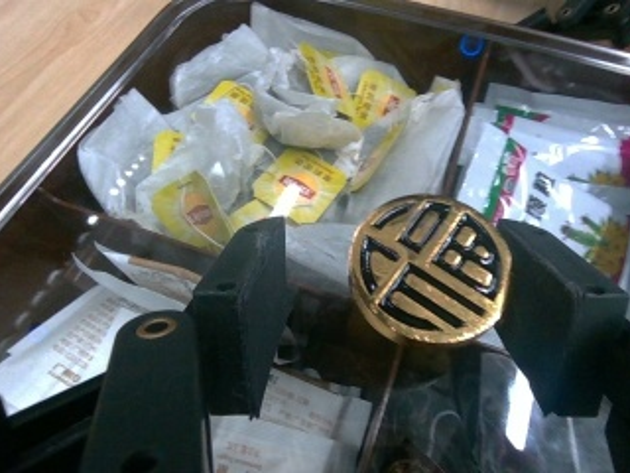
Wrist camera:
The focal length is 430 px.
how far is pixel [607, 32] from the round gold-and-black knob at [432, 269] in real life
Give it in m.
About 0.185 m, straight-line.
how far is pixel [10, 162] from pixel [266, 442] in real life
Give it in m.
About 0.194 m, straight-line.
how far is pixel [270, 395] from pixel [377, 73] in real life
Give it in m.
About 0.143 m, straight-line.
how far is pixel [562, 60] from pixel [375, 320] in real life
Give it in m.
About 0.148 m, straight-line.
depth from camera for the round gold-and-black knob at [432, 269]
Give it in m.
Its depth is about 0.074 m.
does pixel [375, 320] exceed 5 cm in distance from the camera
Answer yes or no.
yes
